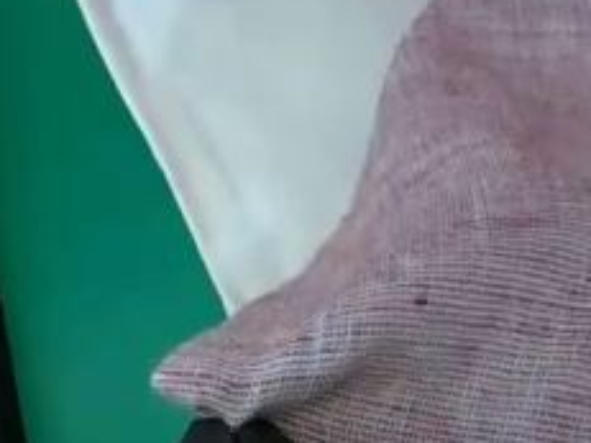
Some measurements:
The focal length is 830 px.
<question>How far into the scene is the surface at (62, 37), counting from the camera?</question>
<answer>Approx. 29.4 centimeters.</answer>
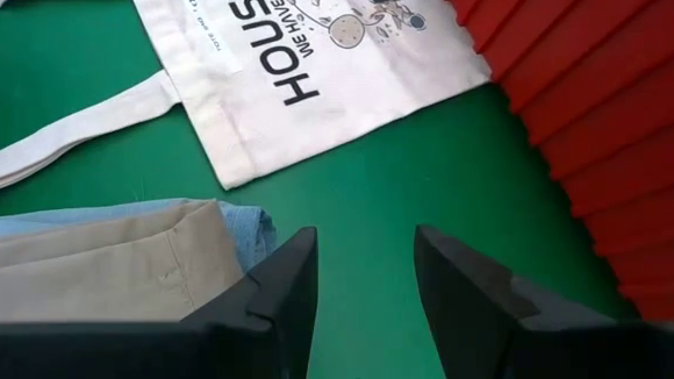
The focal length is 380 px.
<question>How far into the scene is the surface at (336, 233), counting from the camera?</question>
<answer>Approx. 26.7 centimeters.</answer>
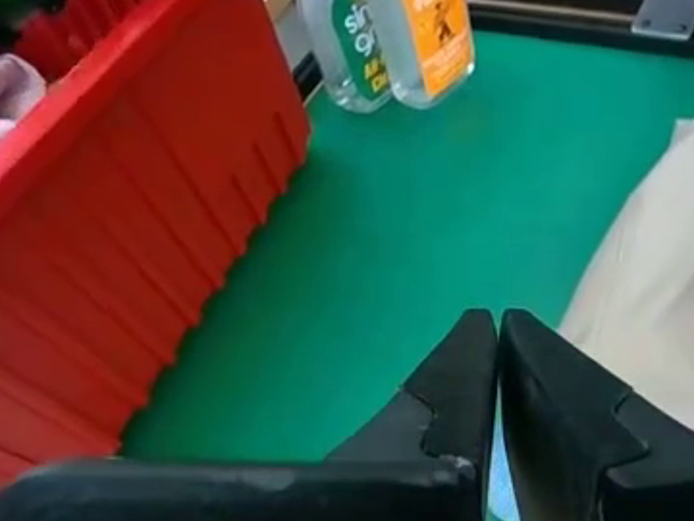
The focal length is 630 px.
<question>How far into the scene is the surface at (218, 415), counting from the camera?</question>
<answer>Approx. 42.9 centimeters.</answer>
